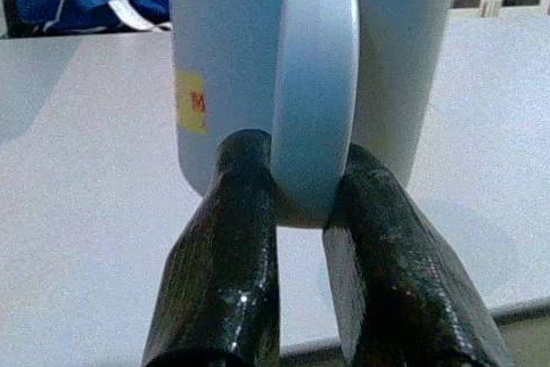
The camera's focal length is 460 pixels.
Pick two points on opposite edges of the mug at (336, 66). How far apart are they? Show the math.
True span ≈ 7.3 cm
Edge pixels: (173, 59), (433, 71)
Apparent span = √((433 − 173)² + (71 − 59)²) = 260 px
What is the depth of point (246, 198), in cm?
7.1
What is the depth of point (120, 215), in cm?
29.9
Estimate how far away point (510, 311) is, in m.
0.228
